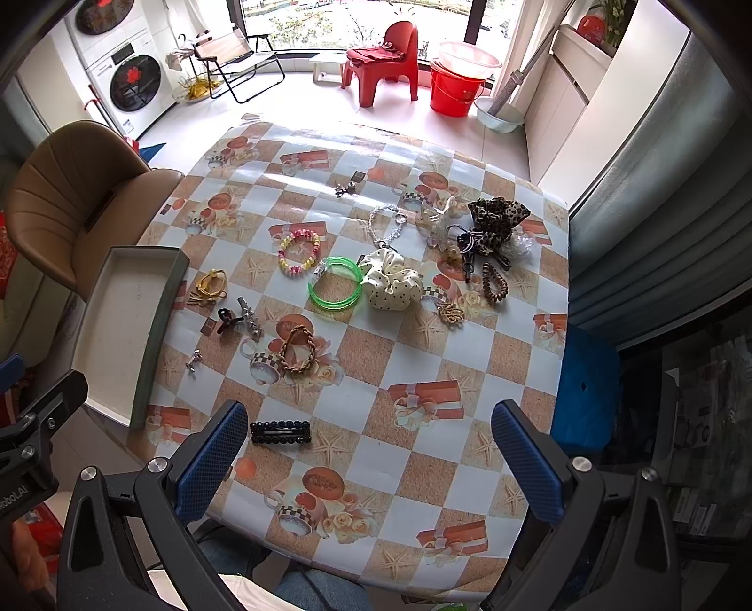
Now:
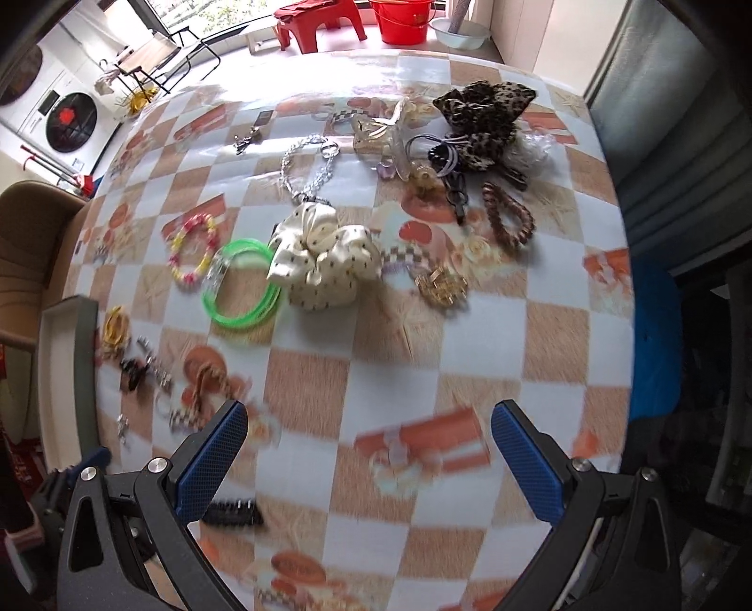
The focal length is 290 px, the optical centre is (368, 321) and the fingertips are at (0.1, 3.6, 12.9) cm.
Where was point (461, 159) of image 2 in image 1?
[475, 246]
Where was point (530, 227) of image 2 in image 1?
[505, 292]
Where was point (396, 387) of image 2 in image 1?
[417, 362]
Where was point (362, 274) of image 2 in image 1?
[414, 297]
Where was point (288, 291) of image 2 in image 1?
[370, 295]
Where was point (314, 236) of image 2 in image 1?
[390, 269]
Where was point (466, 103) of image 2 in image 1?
[487, 211]
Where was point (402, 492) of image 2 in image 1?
[410, 426]
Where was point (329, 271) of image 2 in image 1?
[401, 290]
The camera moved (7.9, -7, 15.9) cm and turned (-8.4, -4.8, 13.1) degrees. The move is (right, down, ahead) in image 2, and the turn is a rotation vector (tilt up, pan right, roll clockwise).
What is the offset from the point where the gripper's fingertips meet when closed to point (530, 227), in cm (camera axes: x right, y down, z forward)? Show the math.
Match in image 1: (505, 292)
Lens distortion: too large to triangulate
Estimated depth ≈ 19.8 cm
Right of the camera ≈ 13.1 cm
Down from the camera ≈ -7.6 cm
Offset = (right, down, depth) − fingertips = (13.1, -7.6, 19.8) − (0.1, 3.6, 12.9) = (13.0, -11.2, 6.9) cm
Between the fingers? no
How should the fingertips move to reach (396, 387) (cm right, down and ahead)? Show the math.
Match in image 1: (417, 362)
Lens distortion: small
Without the rotation = (417, 362) rotated by (8.4, 4.8, -13.1) degrees = (445, 305)
Shift in y = 305 − 387 = -82 px
Pixels from centre = 305 − 321 = -16 px
Depth = (focal length × move down − pixels from centre × move ahead) ÷ shift = (290 × (-7) − (-16) × 15.9) ÷ (-82) = (-2030 − (-254.4)) ÷ (-82) = -1775.6 ÷ (-82) = 21.7 cm
Right of the camera = (x − centre x) × depth ÷ focal length = (396 − 368) × 21.7 ÷ 290 = 2.1 cm
Down from the camera = (y − centre y) × depth ÷ focal length = (387 − 321) × 21.7 ÷ 290 = 4.9 cm
Offset = (right, down, depth) − fingertips = (2.1, 4.9, 21.7) − (0.1, 3.6, 12.9) = (2.0, 1.3, 8.8) cm
Between the fingers? no
